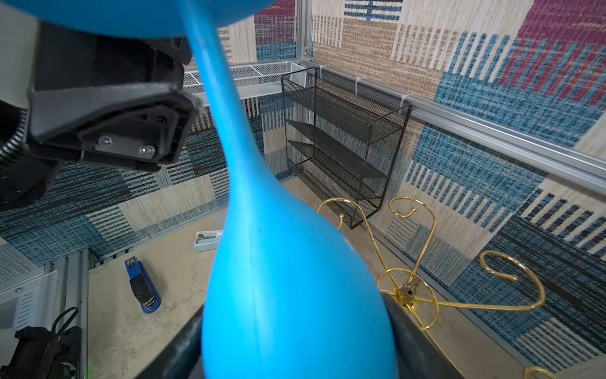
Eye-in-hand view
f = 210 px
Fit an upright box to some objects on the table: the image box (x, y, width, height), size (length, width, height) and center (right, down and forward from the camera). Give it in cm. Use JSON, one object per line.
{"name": "blue stapler", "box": [125, 256, 36, 58], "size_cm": [13.9, 3.6, 5.6], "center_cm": [-39.3, 20.9, 51.3]}

